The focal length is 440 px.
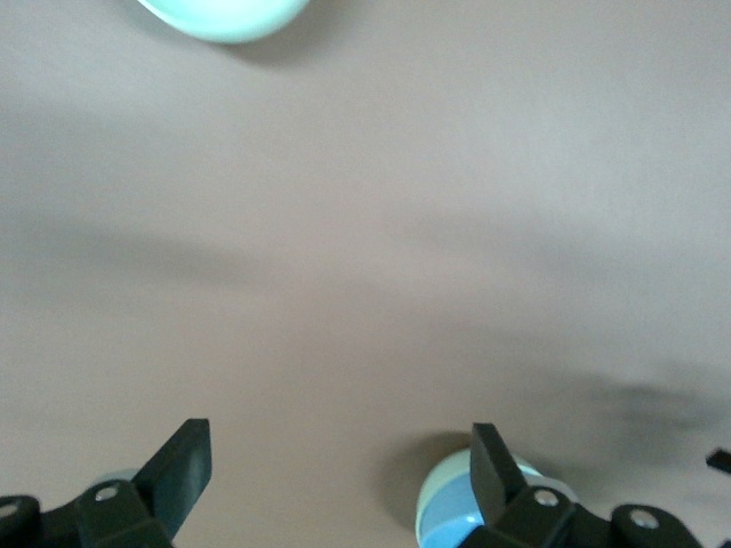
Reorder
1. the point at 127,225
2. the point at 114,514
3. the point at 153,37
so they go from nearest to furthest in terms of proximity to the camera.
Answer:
the point at 114,514 → the point at 153,37 → the point at 127,225

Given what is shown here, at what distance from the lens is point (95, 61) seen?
1.049 feet

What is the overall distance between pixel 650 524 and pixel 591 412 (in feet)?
1.273

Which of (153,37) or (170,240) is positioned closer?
(153,37)

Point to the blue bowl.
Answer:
(459,528)

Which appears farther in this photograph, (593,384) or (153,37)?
(593,384)

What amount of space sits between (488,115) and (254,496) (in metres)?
0.414

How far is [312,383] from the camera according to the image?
0.407 metres

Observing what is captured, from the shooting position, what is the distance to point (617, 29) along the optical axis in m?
0.338

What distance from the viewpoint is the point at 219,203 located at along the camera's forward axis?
1.166 ft

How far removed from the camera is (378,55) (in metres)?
0.332

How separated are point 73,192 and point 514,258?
0.365 metres

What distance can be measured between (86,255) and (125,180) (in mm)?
71

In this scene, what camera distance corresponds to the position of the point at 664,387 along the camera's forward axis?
43.3cm

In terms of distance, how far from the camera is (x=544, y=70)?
0.343 m

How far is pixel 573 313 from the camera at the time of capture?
0.405 meters

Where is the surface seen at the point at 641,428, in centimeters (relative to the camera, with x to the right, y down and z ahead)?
(27.6, 15.2, 44.5)

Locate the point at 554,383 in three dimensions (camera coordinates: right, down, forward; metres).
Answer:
(0.178, 0.100, 0.424)
